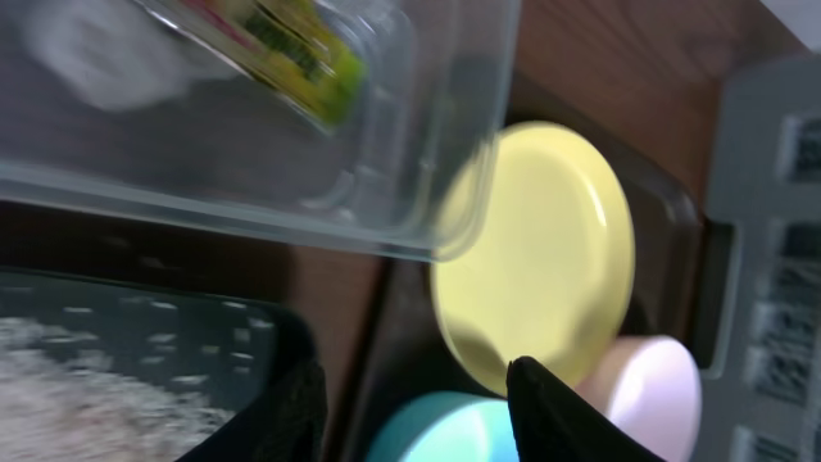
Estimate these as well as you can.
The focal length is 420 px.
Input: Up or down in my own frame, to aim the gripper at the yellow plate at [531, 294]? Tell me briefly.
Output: Shift down.
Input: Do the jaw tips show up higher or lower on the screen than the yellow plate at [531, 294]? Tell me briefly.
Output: In the camera image, the jaw tips appear lower than the yellow plate at [531, 294].
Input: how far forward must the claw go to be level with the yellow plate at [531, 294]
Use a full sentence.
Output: The along-axis distance from the fingertips to the yellow plate at [531, 294] works out to 18.1 cm.
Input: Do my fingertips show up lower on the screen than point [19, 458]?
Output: No.
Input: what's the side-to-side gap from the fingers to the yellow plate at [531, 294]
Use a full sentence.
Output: Laterally, the yellow plate at [531, 294] lies away from the gripper tips by 8.6 cm to the right.
